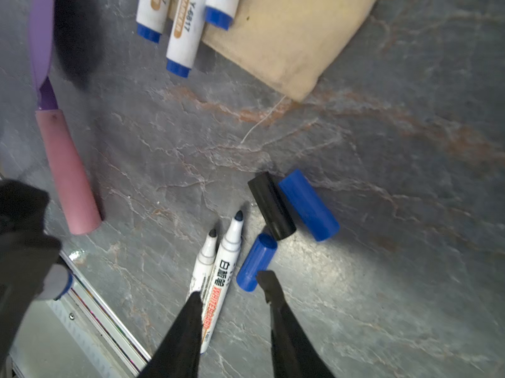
Which would be the incorrect pick if the instruction was 'take the one on the right in this view', the black cap at (271, 206) or the trowel? Format: JSON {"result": "the trowel"}
Would pushing the black cap at (271, 206) away from the trowel send it rightward in this image? Format: JSON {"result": "yes"}
